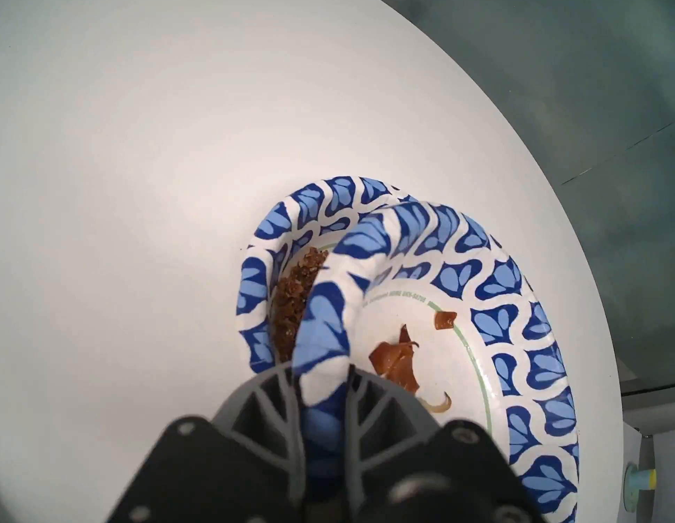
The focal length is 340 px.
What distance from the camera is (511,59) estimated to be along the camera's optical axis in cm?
54.4

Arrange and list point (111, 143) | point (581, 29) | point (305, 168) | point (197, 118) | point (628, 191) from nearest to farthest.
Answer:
point (111, 143)
point (197, 118)
point (305, 168)
point (581, 29)
point (628, 191)

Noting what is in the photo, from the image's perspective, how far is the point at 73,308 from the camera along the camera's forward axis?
14.0 cm

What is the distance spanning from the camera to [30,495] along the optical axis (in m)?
0.102

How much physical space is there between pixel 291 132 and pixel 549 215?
0.365 meters

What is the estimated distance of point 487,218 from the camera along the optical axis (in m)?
0.345

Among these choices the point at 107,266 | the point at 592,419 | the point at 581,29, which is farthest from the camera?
the point at 581,29

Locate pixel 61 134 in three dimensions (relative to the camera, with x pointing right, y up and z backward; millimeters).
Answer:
(-153, 72, -164)

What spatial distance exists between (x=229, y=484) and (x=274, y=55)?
0.308 m

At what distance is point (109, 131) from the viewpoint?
0.589 ft

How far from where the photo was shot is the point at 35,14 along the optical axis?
17.7cm

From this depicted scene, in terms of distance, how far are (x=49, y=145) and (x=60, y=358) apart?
116mm

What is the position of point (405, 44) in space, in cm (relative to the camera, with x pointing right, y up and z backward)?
(8.7, 27.4, -40.9)

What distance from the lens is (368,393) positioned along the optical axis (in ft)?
0.330

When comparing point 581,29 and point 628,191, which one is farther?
point 628,191

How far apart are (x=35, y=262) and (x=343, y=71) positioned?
29.4 centimetres

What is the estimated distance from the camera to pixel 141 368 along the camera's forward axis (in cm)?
14.7

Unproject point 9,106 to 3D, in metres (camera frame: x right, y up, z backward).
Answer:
(-0.186, 0.090, -0.152)

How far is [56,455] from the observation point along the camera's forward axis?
11.5 centimetres

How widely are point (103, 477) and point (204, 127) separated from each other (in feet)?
0.665

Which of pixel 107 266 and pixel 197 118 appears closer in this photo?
pixel 107 266

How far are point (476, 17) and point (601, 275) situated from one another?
746 mm

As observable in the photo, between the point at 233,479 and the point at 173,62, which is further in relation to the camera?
the point at 173,62
